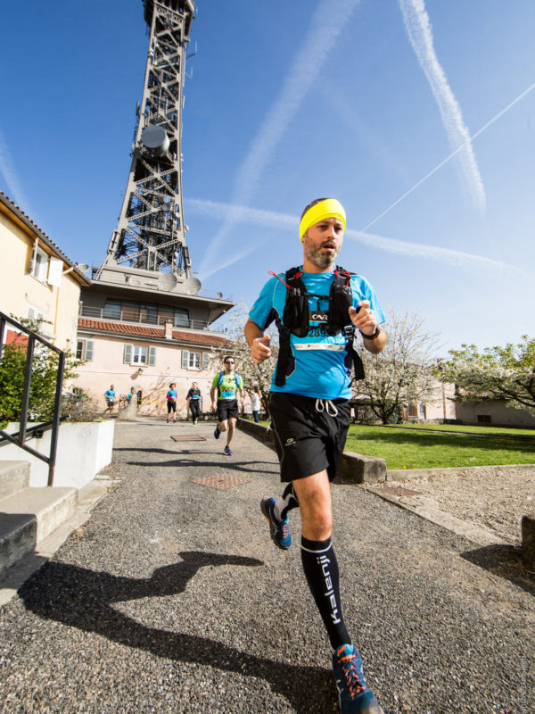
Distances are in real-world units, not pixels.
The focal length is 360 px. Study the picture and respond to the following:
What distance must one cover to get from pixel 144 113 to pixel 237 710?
2331 inches

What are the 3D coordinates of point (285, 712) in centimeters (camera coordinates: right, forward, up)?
(7, 135, -134)

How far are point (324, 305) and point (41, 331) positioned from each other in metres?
16.0

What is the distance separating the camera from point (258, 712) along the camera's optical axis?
1.34 m

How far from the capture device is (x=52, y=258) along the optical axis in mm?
16922

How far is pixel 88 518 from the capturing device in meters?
3.43

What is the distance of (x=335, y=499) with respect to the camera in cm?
434

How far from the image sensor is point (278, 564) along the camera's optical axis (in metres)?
2.59

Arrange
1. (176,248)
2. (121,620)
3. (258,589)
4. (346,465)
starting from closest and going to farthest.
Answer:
(121,620) < (258,589) < (346,465) < (176,248)

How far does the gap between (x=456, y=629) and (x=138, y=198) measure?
168 ft

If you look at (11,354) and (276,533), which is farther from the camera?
(11,354)

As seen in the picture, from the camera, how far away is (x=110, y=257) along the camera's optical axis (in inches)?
1588

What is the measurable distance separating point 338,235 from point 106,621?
249 centimetres

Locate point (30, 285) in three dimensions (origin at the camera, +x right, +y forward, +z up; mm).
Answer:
(-9777, 14805, 2964)

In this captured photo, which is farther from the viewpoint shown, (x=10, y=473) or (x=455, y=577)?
(x=10, y=473)

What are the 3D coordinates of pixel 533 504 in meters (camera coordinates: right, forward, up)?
(3.30, 4.44, -1.83)

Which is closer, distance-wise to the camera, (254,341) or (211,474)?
(254,341)

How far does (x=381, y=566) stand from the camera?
8.57 ft

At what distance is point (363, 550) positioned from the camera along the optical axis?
288cm

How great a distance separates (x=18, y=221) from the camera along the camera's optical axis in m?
13.7

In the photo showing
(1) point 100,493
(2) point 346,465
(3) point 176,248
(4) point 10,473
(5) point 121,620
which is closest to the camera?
(5) point 121,620

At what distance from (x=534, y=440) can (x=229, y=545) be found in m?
13.5

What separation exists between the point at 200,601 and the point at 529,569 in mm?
2413
